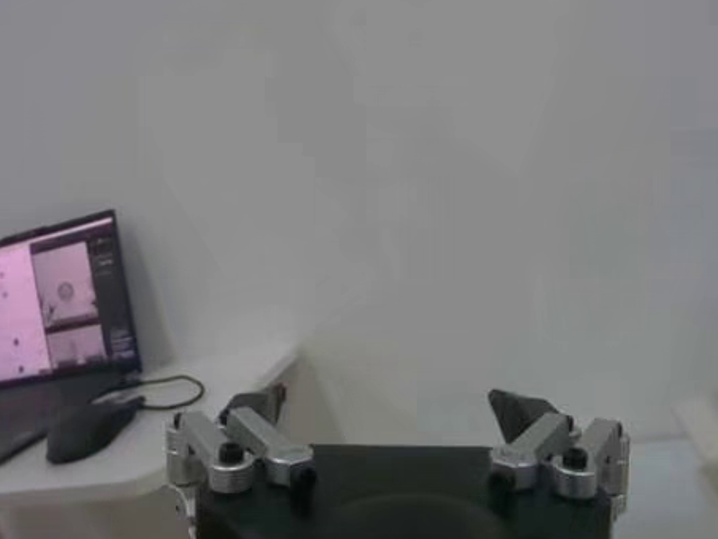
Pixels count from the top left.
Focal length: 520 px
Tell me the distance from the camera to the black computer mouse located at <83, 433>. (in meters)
0.529 m
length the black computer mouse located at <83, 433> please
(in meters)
0.114 m
